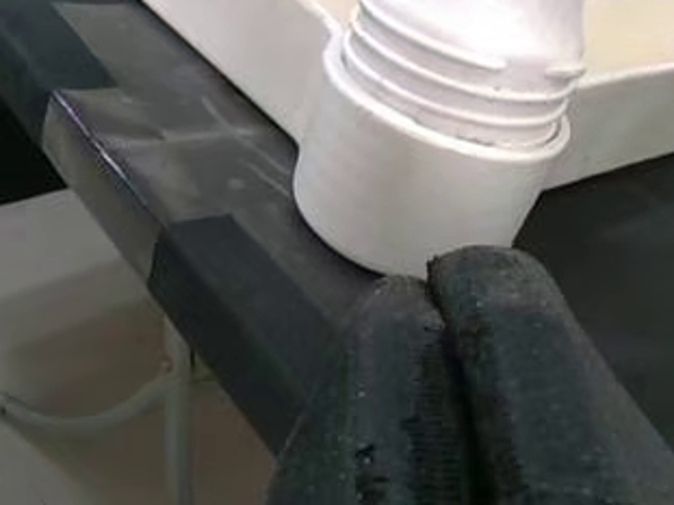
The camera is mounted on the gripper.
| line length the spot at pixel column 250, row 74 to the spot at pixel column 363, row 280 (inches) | 3.2 |
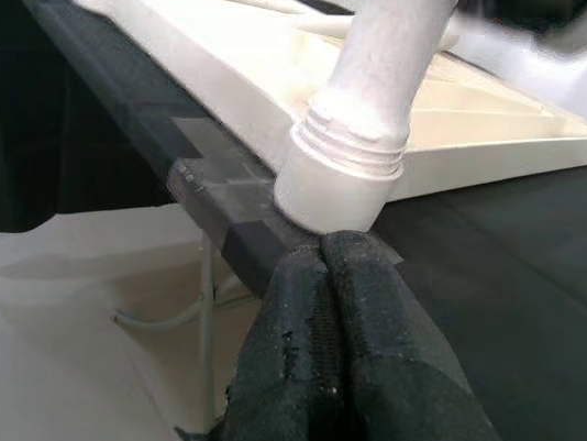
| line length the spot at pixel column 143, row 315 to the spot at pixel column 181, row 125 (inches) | 29.7 |
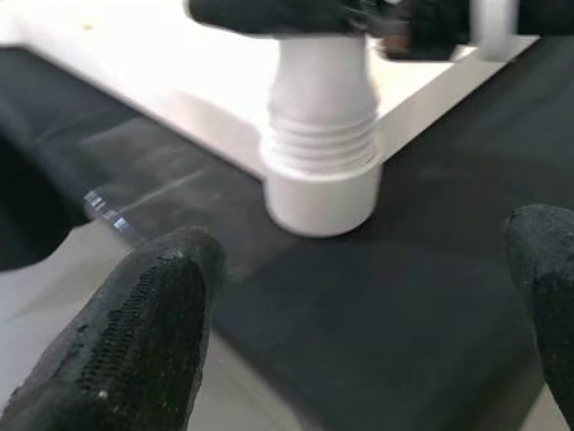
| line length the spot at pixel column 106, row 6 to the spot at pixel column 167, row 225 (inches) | 10.5 |
